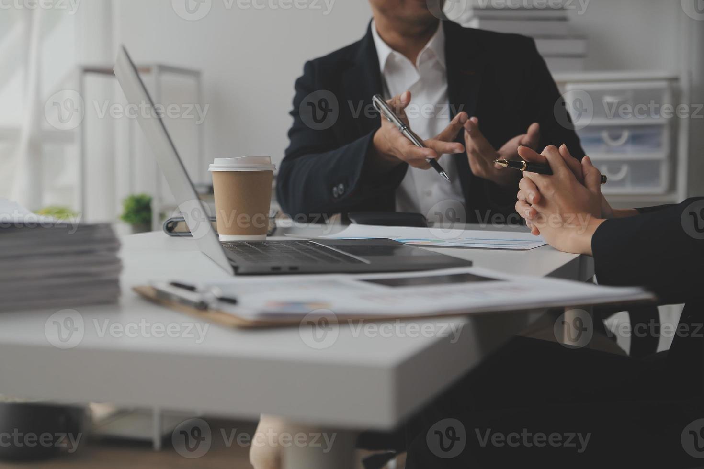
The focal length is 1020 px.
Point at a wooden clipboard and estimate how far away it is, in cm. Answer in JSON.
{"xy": [287, 323], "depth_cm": 64.7}
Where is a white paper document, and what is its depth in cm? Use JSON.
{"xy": [407, 295], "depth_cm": 69.8}
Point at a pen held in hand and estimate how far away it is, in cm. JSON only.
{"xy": [531, 168], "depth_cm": 107.0}
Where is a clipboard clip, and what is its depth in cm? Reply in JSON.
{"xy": [191, 295], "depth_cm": 69.1}
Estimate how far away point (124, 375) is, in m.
0.617
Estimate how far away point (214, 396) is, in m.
0.600
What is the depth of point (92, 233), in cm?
72.8
